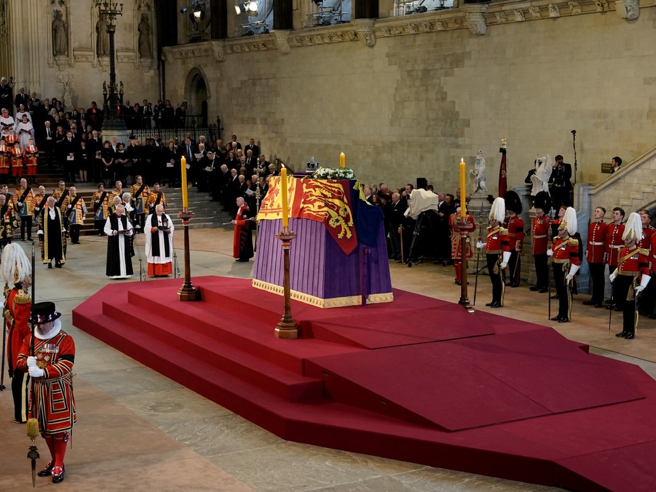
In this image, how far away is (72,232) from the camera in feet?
70.8

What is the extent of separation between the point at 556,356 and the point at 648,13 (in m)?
9.32

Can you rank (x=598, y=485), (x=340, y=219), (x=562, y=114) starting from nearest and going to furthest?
(x=598, y=485) < (x=340, y=219) < (x=562, y=114)

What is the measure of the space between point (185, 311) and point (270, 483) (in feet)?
14.6

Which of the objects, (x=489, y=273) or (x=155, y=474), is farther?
(x=489, y=273)

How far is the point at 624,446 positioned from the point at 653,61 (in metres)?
10.8

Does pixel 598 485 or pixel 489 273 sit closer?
pixel 598 485

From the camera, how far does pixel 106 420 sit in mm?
9307

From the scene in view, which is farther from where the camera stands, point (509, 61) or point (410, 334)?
point (509, 61)

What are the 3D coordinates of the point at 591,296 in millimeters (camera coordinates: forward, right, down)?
(15867, 4369, 842)

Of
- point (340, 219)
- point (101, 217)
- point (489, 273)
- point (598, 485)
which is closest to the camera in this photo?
point (598, 485)

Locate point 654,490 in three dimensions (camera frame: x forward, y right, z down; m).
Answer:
(7.11, 2.43, 1.82)

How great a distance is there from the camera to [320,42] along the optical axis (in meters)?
25.3

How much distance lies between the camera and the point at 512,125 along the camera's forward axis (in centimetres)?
1974

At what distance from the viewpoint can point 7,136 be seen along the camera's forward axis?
83.0 ft

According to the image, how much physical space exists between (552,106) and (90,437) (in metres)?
12.8

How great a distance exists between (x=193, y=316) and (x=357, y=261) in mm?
2150

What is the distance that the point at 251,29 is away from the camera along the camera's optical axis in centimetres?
2867

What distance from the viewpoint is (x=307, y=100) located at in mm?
25995

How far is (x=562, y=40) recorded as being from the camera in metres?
18.5

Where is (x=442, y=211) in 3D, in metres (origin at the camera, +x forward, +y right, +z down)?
(18.70, 2.24, -0.67)

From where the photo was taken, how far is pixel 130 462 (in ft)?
26.7

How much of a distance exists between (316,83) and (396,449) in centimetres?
1846
